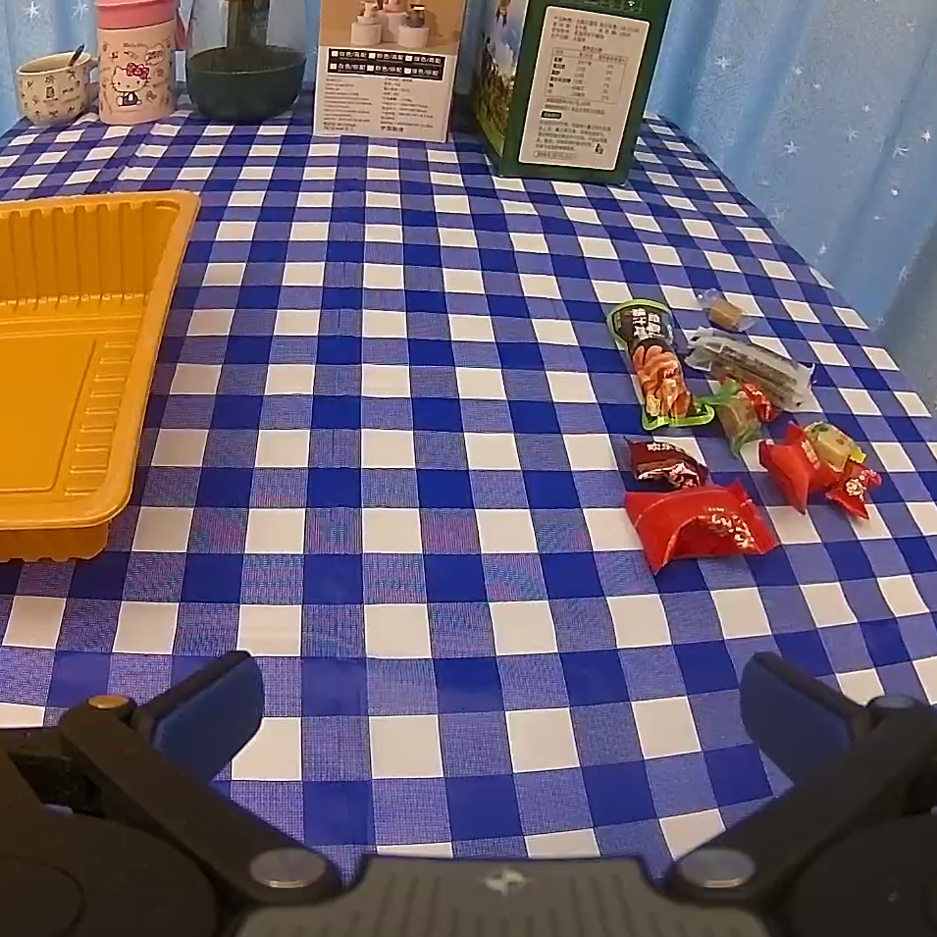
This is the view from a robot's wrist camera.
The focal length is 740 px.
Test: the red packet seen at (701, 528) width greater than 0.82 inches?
Yep

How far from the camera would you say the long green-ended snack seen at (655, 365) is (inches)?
About 17.5 inches

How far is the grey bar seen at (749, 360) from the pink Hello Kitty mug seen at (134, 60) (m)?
About 0.658 meters

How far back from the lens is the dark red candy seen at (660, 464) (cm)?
About 39.7 centimeters

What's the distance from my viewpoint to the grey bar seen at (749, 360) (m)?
About 0.467 meters

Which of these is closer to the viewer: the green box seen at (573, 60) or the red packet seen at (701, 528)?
The red packet

